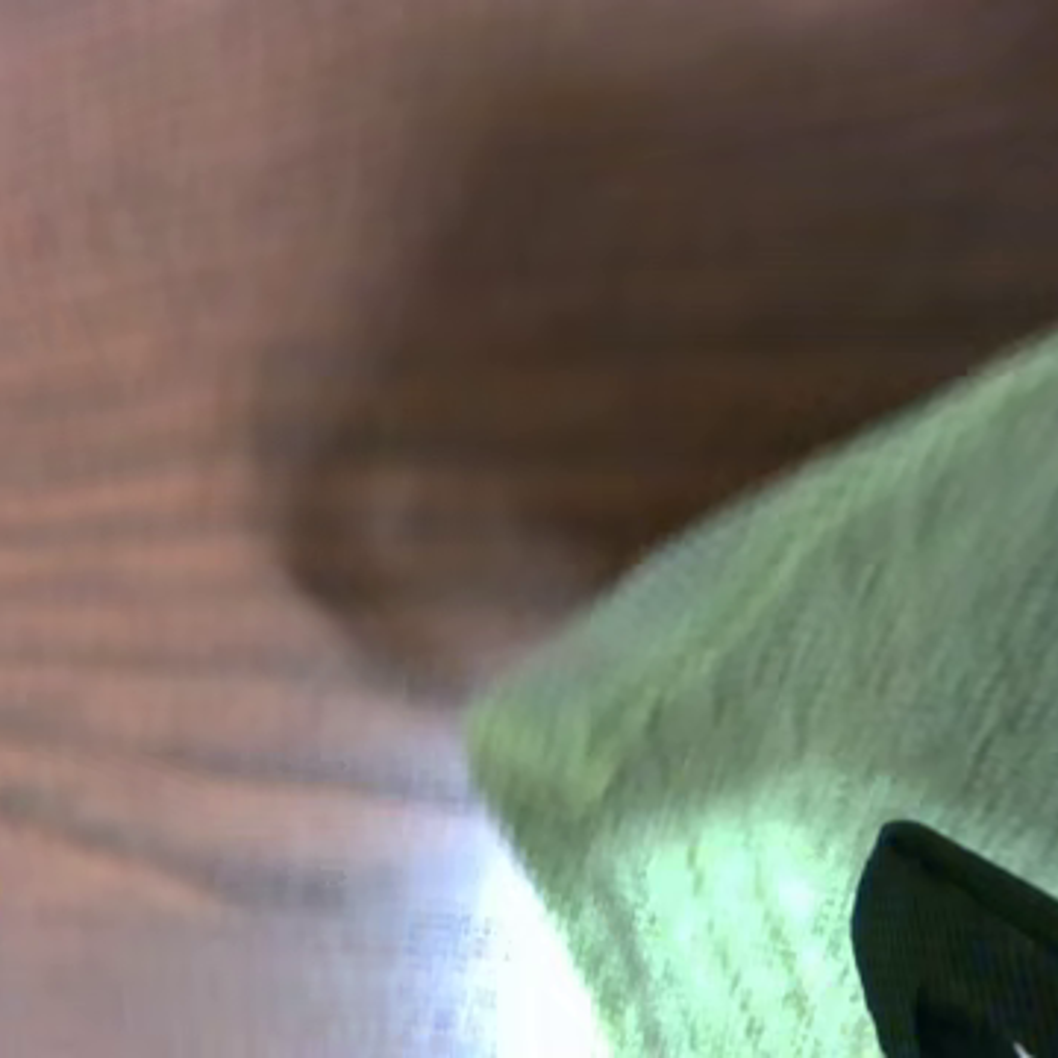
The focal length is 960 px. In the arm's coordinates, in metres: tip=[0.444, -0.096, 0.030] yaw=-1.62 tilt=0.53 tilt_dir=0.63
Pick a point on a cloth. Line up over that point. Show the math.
Cloth: pixel (994, 636)
Where the gripper would land: (501, 763)
Gap right in the picture ≈ 0.059 m
Gap up in the picture ≈ 0.022 m
Picture right, in the arm's axes = (cos(yaw), sin(yaw)) = (cos(-1.62), sin(-1.62)) = (-0.049, -0.999)
Picture up, in the arm's axes = (-sin(yaw), cos(yaw)) = (0.999, -0.049)
Move = gap right * picture right + gap up * picture up = 0.059 * (-0.049, -0.999) + 0.022 * (0.999, -0.049) = (0.019, -0.060) m
Goal = tip + move = (0.444, -0.096) + (0.019, -0.060) = (0.463, -0.156) m
Length of the move = sqrt(0.019^2 + (-0.060)^2) = 0.063 m
Lined up before the move (within 0.02 m)? 0.063 >= 0.02, so no
